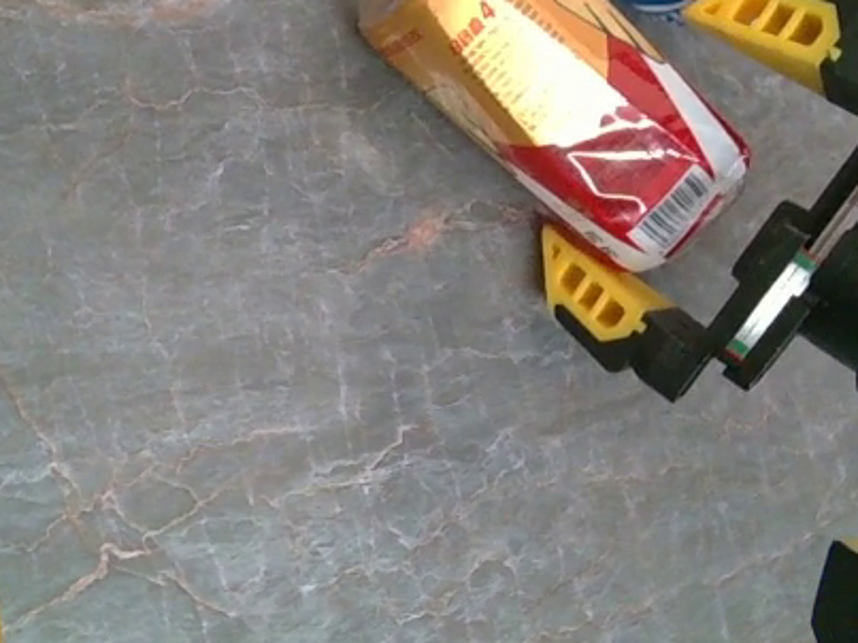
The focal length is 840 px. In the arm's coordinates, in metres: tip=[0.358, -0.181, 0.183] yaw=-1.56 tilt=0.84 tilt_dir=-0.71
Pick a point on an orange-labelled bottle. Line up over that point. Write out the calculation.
Orange-labelled bottle: pixel (543, 84)
Spot straight below the gripper: (46, 475)
Error right in the image ≈ 0.134 m
Error up in the image ≈ 0.121 m
Image right, in the arm's axes = (cos(yaw), sin(yaw)) = (cos(-1.56), sin(-1.56)) = (0.011, -1.000)
Image up, in the arm's axes = (-sin(yaw), cos(yaw)) = (1.000, 0.011)
Move = error right × image right + error up × image up = 0.134 × (0.011, -1.000) + 0.121 × (1.000, 0.011) = (0.122, -0.133) m
Goal = tip + move = (0.358, -0.181) + (0.122, -0.133) = (0.480, -0.314) m
Length of the move = √(0.122² + (-0.133)²) = 0.180 m
Lined up to begin with (within 0.02 m)? 0.180 ≥ 0.02, so no
